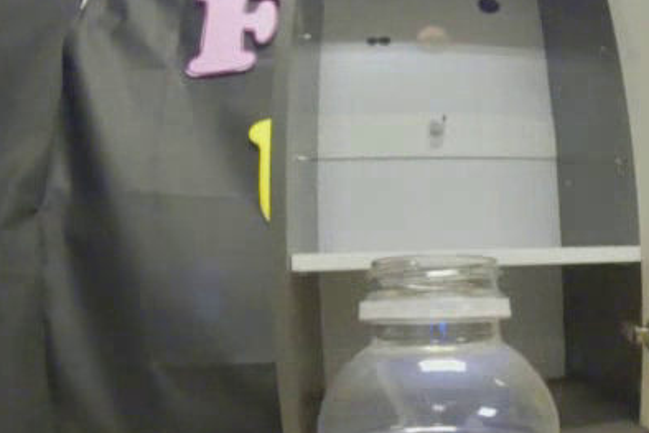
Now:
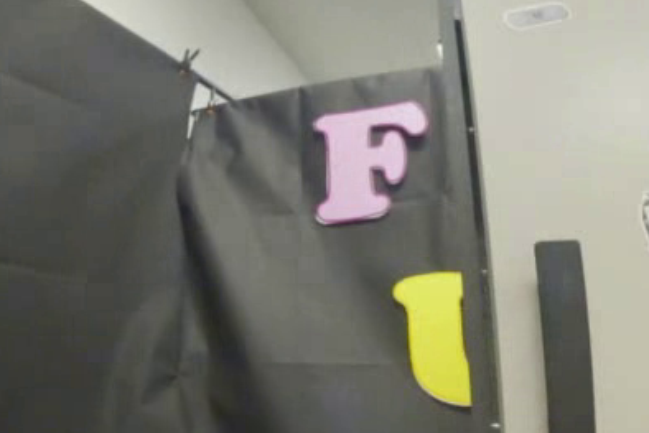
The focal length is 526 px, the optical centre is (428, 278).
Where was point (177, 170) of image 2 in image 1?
[67, 32]
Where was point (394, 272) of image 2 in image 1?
[250, 116]
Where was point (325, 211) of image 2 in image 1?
[195, 65]
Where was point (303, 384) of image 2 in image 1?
[154, 216]
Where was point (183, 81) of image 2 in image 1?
out of view
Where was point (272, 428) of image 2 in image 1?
[121, 259]
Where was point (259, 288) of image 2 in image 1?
[124, 131]
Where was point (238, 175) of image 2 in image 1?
[121, 37]
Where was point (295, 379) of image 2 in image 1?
[146, 211]
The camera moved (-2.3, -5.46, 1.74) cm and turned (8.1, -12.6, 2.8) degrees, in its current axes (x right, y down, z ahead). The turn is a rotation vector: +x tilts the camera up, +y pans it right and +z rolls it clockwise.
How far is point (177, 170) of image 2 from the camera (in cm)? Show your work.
Match in image 1: (67, 32)
Lens distortion: too large to triangulate
Estimated depth ~ 29.5 cm
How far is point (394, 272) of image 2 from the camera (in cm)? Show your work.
Match in image 1: (250, 116)
Lens distortion: too large to triangulate
Estimated depth ~ 28.0 cm
